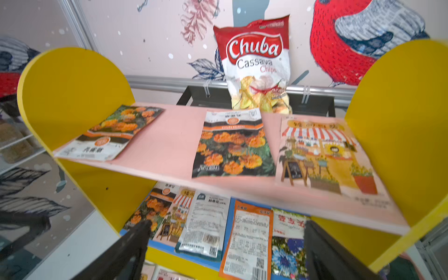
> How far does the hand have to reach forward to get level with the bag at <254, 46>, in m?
0.349 m.
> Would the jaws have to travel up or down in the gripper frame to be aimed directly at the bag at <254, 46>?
Up.
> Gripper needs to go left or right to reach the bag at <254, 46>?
Right.
